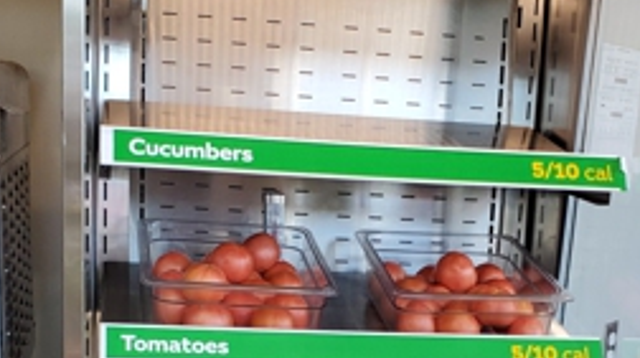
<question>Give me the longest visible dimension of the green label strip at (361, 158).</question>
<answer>about 2.2 ft</answer>
